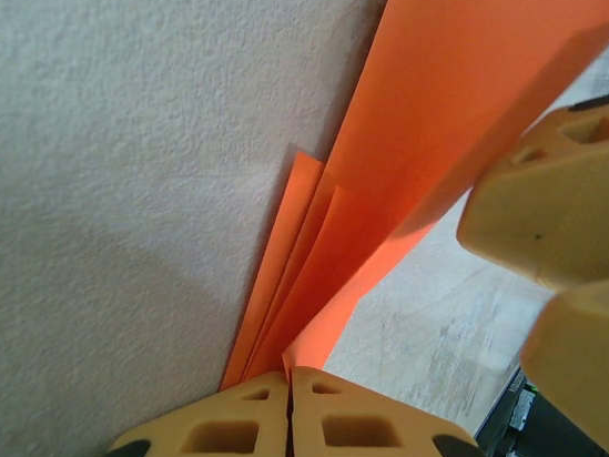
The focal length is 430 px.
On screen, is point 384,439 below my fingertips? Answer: yes
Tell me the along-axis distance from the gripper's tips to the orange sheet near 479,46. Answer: 2.0 cm
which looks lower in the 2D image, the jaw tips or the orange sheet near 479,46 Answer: the jaw tips
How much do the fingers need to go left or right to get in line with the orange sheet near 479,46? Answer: right: 3.6 cm
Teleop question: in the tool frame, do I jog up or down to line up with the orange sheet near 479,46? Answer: up
